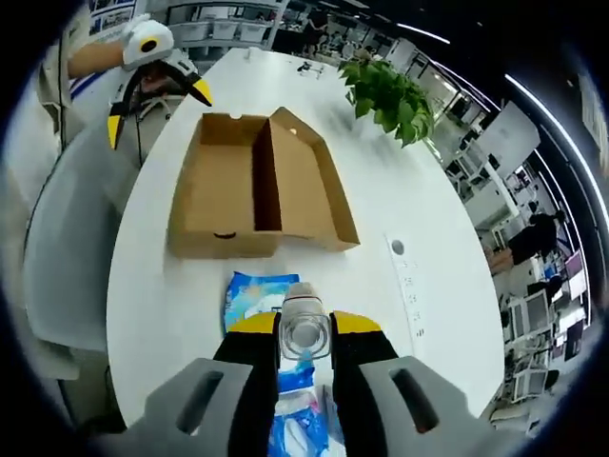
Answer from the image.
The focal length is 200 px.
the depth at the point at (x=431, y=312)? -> I'd say 37.4 centimeters.
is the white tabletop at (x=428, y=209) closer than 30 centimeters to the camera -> no
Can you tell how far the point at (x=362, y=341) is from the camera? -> It's 7.1 centimeters away.
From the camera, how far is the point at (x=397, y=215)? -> Somewhere near 49.7 centimeters.
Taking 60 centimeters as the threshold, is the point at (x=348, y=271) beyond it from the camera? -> no
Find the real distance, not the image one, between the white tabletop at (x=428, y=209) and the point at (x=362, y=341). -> roughly 64.3 centimeters
